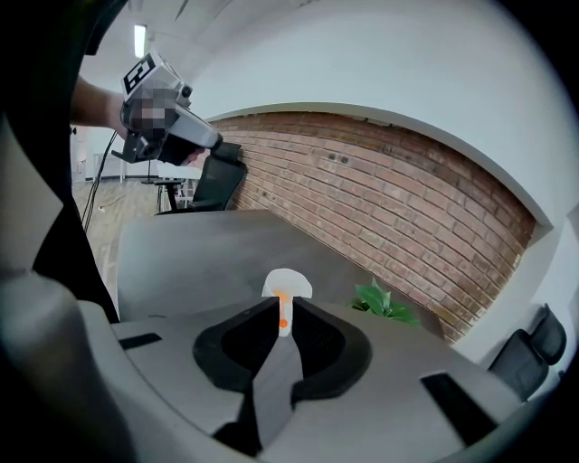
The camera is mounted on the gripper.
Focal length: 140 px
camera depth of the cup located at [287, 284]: 28 centimetres
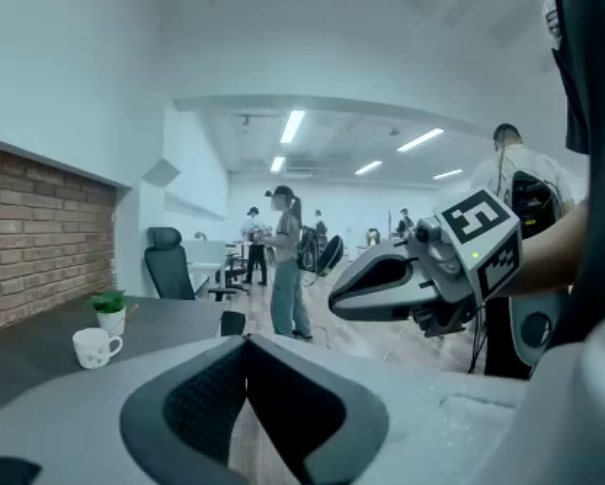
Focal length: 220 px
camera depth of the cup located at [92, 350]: 38 centimetres
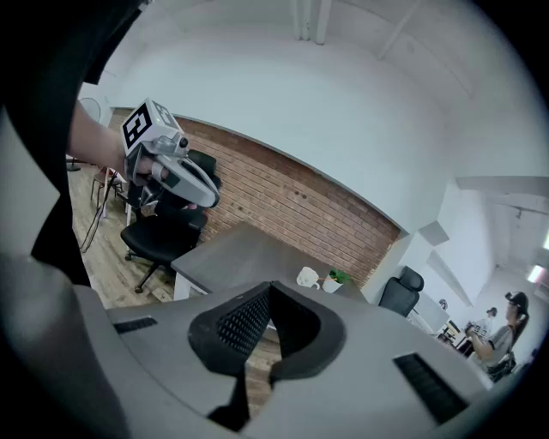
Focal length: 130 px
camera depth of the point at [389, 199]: 87 centimetres
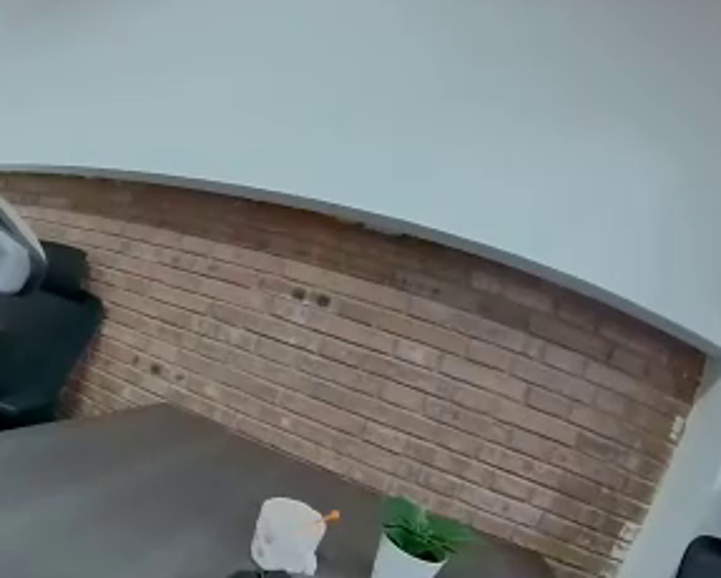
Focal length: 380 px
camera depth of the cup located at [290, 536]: 44 centimetres
